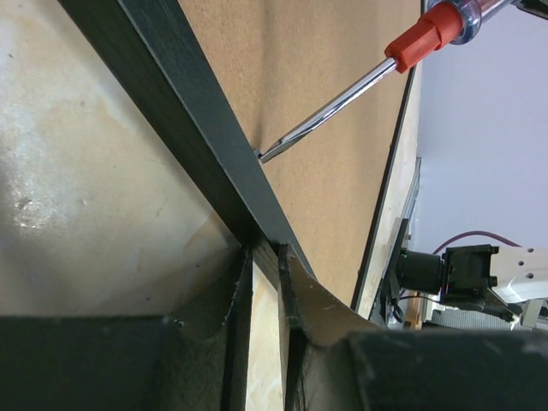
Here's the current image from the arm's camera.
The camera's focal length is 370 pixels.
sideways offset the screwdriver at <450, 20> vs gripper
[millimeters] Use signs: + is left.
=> -62
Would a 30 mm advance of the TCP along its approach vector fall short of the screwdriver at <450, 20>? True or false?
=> True
